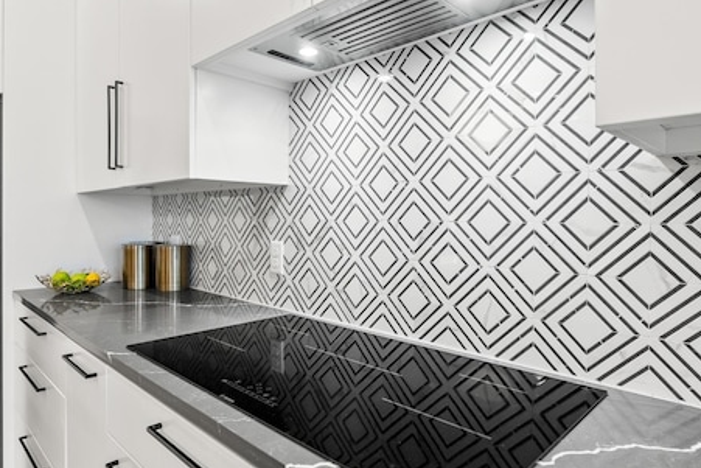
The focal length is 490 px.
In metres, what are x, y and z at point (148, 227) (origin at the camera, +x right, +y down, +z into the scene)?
(-1.03, -0.03, 2.41)

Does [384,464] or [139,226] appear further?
[139,226]

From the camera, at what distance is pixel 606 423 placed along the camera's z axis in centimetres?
82

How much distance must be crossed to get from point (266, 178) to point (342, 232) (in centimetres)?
33

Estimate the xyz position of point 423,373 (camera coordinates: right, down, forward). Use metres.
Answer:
(0.16, 0.30, 1.07)

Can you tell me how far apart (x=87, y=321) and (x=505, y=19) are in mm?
1454

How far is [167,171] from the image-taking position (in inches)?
58.6

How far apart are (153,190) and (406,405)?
67.4 inches

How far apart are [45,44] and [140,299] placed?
1193mm

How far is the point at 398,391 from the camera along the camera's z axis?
0.98 metres

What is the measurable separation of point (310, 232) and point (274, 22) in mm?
680

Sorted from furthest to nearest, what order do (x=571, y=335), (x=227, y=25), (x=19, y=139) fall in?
(x=19, y=139), (x=227, y=25), (x=571, y=335)

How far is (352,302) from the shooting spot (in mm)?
1449

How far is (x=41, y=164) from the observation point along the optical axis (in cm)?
202

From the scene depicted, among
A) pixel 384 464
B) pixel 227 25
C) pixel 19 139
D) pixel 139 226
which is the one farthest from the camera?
pixel 139 226

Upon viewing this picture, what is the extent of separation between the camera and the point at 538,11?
1.03m

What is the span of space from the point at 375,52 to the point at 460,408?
0.94 meters

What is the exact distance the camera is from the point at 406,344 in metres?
1.28

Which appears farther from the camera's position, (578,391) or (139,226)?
(139,226)

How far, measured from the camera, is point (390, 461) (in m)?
0.69

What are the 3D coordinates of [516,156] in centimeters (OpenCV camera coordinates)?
(36, -17, 108)

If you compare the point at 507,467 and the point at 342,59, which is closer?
the point at 507,467

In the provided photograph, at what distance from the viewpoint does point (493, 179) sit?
1.13 m
